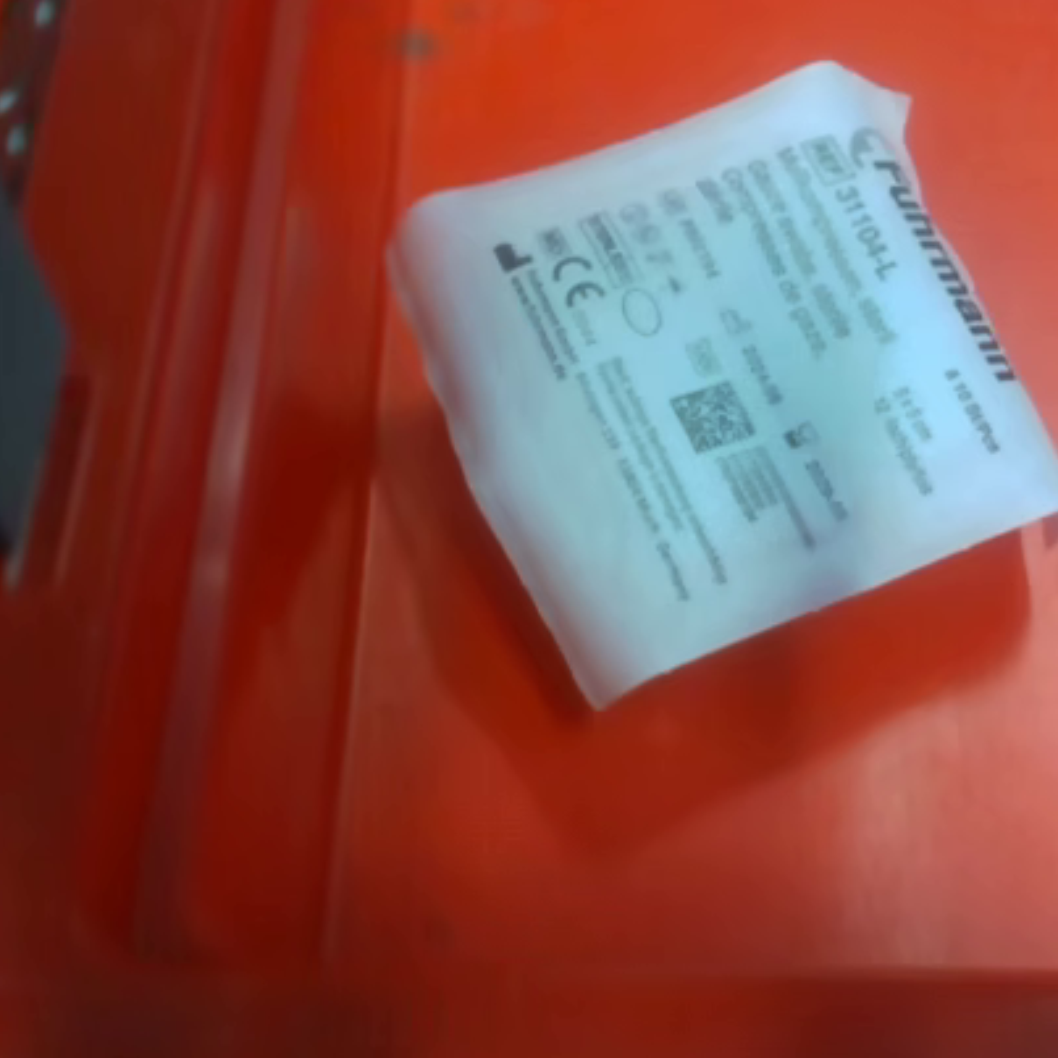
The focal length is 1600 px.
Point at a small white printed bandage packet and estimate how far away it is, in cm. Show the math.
Pixel: (736, 402)
Endpoints: (465, 473), (959, 265)
Size in the image = √((959 - 465)² + (473 - 265)²) = 536 px
True size ≈ 6.9 cm
Depth = focal length × true size / size in the image = 1600 × 6.9 / 536 = 20.6 cm
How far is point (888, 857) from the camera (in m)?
0.200
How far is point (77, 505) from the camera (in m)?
0.135
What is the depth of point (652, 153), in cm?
21.1
